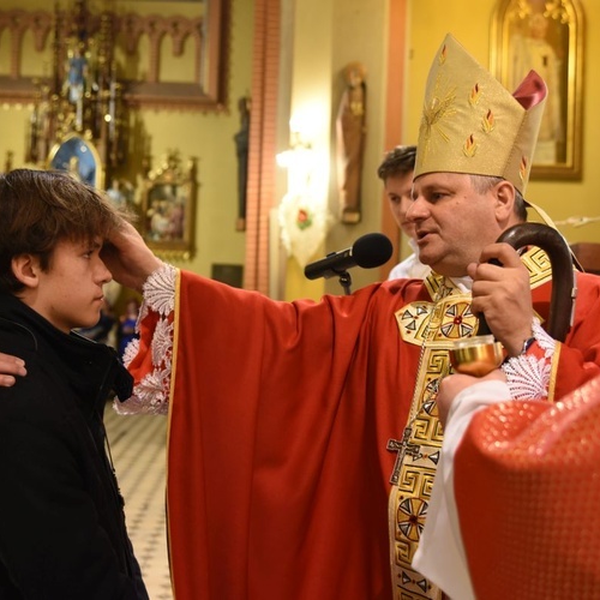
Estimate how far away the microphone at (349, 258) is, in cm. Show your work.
Opposite edges: (304, 268), (392, 246)
Physical size across the view: about 22.7 cm
Apparent size = sqrt((392 - 304)^2 + (268 - 246)^2) = 91 px
Focal length: about 940 px
Depth = focal length * physical size / apparent size = 940 * 22.7 / 91 = 234.5 cm
